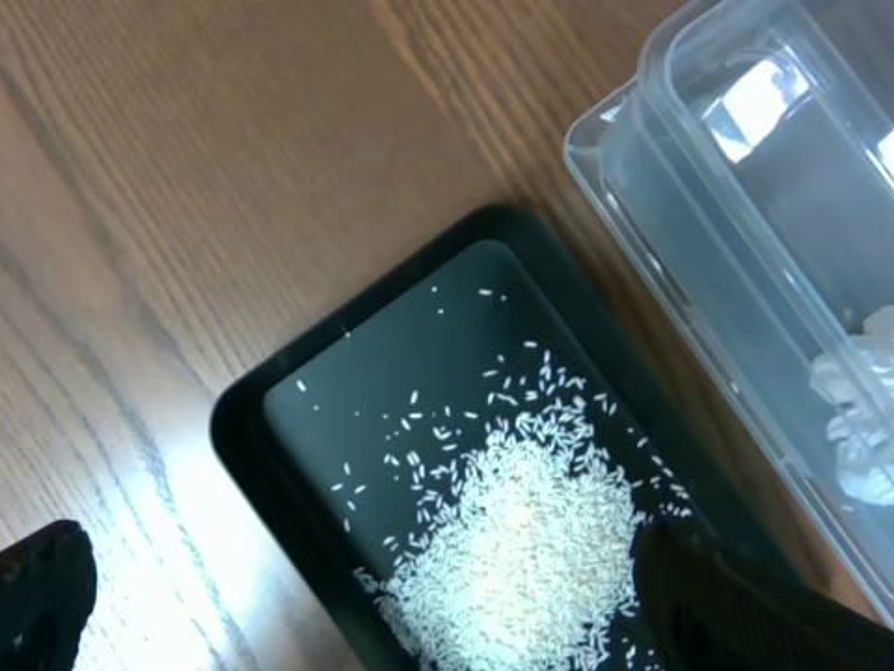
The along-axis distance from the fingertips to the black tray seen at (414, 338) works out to 21.8 cm.
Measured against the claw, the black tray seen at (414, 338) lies right.
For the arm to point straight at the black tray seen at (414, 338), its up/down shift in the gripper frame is 7.0 cm down.
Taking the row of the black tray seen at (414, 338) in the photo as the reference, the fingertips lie below it.
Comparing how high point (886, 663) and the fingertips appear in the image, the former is lower.
